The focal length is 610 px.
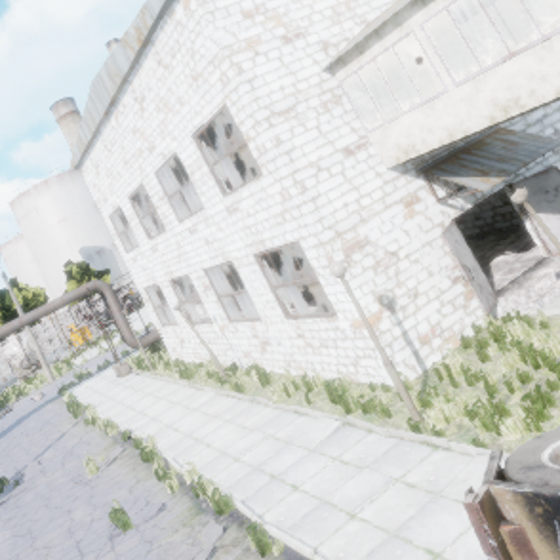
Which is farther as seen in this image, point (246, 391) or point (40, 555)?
point (246, 391)

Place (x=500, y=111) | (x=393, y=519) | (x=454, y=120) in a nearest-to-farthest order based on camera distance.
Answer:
(x=393, y=519) → (x=500, y=111) → (x=454, y=120)

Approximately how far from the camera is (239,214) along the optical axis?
58.6 ft

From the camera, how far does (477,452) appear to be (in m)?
11.4

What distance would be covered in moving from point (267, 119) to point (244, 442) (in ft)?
26.7

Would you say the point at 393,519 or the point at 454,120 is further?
the point at 454,120

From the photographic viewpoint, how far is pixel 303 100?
49.5 feet

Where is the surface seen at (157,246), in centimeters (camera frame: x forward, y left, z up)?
(2558, 526, 147)

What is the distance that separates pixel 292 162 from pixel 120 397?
60.0ft

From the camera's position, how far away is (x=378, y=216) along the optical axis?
15.7m

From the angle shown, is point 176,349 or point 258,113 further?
point 176,349

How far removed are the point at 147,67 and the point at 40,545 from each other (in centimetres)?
1354

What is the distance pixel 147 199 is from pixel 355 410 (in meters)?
19.9

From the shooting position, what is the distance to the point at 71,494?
62.9ft

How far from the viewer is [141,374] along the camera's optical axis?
31382 millimetres

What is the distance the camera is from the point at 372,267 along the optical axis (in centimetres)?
1544

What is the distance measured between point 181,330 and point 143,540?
14.5m

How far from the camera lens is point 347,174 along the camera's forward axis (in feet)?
50.6

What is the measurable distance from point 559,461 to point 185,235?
18.0 m

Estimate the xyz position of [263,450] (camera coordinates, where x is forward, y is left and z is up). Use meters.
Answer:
(15.70, 0.54, -3.84)

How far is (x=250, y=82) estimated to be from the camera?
14.5m

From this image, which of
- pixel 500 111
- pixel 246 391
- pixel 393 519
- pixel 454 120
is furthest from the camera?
pixel 246 391

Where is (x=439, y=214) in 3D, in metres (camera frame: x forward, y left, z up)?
(16.51, -3.94, 1.83)
